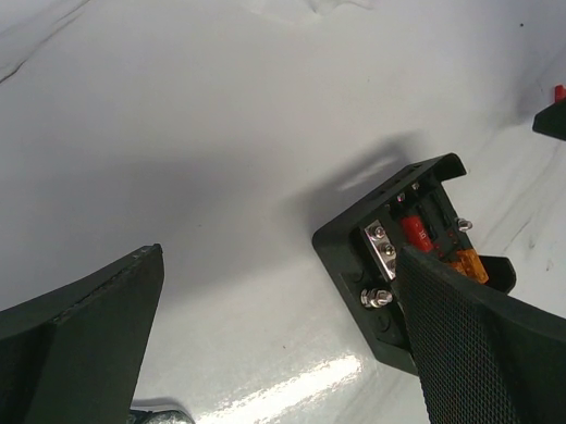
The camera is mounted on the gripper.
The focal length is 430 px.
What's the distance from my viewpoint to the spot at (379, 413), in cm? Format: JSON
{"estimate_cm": 23.1}
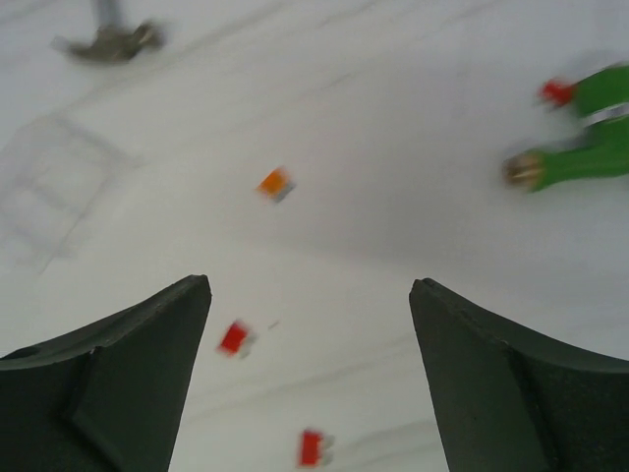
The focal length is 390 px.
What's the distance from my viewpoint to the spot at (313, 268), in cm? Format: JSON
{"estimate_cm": 25.7}
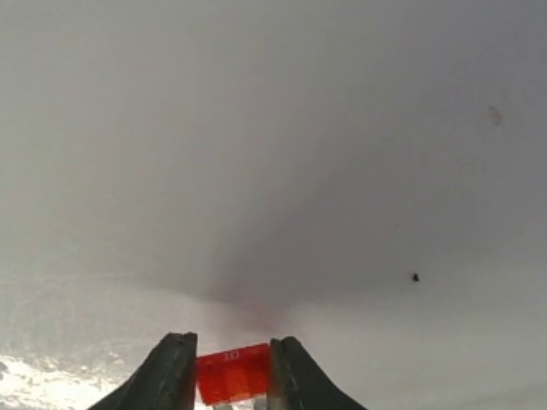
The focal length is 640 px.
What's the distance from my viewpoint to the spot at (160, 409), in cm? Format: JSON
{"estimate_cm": 9.4}
